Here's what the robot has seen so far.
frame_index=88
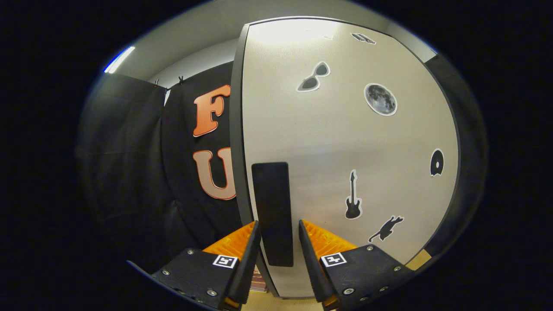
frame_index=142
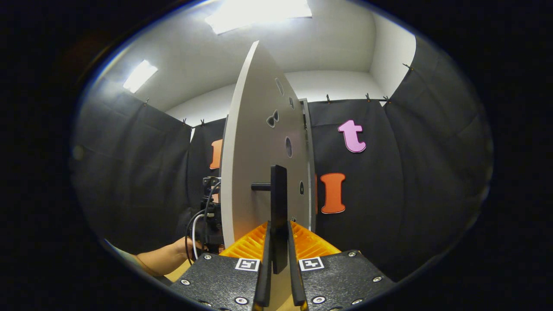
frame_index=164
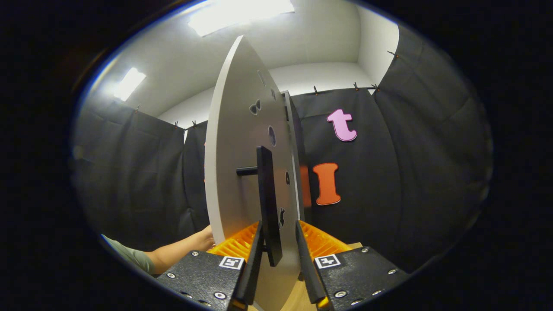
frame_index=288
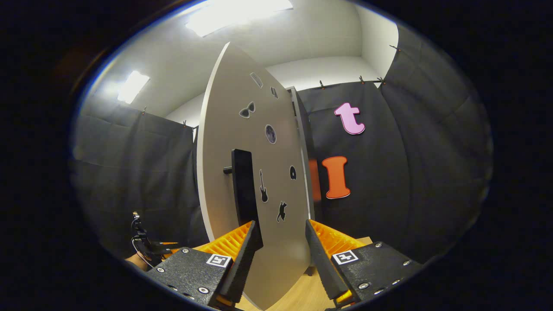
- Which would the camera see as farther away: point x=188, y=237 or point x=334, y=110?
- Point x=188, y=237.
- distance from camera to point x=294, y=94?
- ~45.0 cm.
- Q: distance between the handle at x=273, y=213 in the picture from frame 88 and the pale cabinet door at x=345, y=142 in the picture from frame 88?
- ~10.2 cm.
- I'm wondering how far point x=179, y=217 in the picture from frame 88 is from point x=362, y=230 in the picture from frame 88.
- ~96.1 cm.
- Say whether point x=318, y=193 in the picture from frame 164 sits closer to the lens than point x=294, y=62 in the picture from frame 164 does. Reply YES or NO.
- YES.
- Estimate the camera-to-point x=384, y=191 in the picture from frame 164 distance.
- ~57.6 cm.
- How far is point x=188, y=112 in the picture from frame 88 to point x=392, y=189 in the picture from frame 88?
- ~93.3 cm.
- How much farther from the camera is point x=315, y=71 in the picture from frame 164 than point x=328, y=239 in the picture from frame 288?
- 133.1 cm.
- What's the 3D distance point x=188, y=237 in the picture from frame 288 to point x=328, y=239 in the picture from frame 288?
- ~147.3 cm.
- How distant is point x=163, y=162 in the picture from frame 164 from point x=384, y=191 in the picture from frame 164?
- ~165.5 cm.
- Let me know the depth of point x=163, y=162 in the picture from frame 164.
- ~90.8 cm.
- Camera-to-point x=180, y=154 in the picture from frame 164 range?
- ~109.3 cm.
